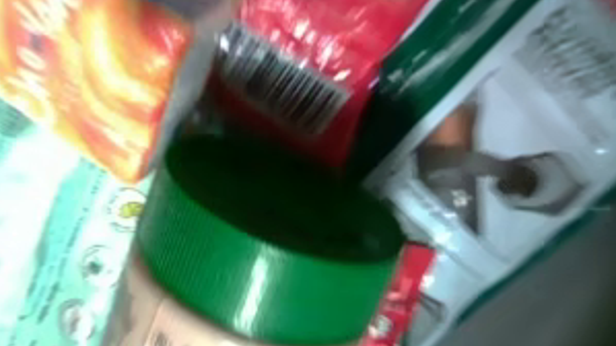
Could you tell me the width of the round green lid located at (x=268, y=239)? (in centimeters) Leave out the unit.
5.9
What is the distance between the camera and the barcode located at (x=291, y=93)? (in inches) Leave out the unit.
7.1
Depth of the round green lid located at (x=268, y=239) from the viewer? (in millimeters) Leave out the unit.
143
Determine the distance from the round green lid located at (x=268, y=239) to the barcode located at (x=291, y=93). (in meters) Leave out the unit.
0.055
